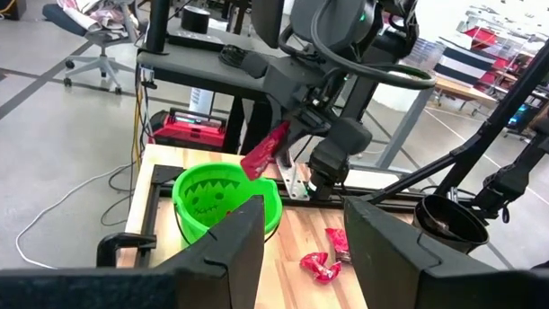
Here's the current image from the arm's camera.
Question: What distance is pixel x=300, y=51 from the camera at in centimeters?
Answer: 33 cm

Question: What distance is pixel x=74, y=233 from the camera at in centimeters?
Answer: 138 cm

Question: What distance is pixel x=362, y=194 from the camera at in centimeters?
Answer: 77 cm

